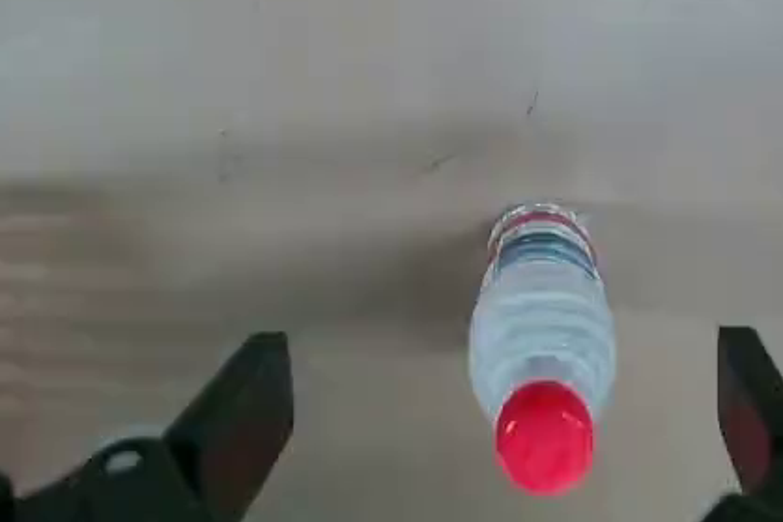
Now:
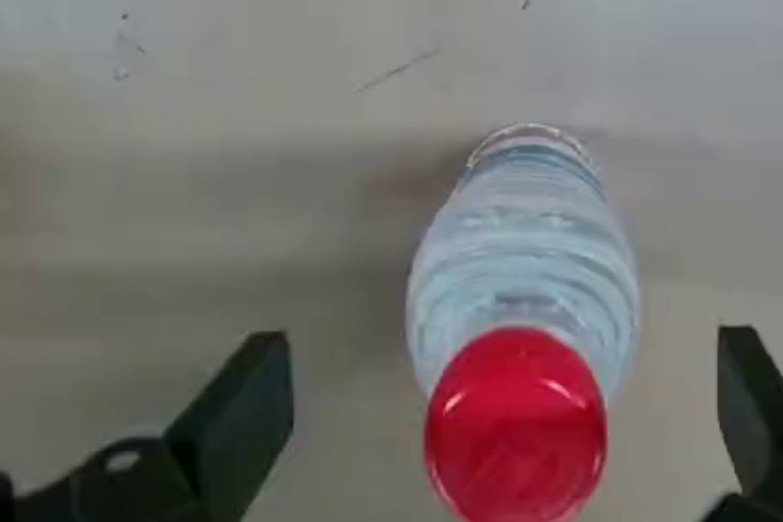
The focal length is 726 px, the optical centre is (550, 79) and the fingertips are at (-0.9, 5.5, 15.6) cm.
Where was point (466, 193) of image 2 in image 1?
[501, 282]
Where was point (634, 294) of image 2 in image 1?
[615, 347]
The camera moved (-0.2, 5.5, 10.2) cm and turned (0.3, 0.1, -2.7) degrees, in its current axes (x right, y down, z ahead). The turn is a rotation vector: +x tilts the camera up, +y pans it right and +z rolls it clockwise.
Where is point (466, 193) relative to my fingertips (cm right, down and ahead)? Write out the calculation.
In image 1: (501, 282)
Lens distortion: small
With the camera's turn undone = (501, 282) rotated by (-0.3, -0.1, 2.7) degrees = (490, 284)
Shift in y = 284 − 193 = 91 px
Pixels from centre = 284 − 79 = 205 px
Depth = (focal length × move down − pixels from centre × move ahead) ÷ shift = (726 × 5.5 − 205 × 10.2) ÷ 91 = (3993 − 2091) ÷ 91 = 1902 ÷ 91 = 20.9 cm
Right of the camera = (x − centre x) × depth ÷ focal length = (466 − 550) × 20.9 ÷ 726 = -2.4 cm
Down from the camera = (y − centre y) × depth ÷ focal length = (193 − 79) × 20.9 ÷ 726 = 3.3 cm
From the fingertips = (right, down, depth) − fingertips = (-2.4, 3.3, 20.9) − (-0.9, 5.5, 15.6) = (-1.5, -2.2, 5.3) cm
Between the fingers? no
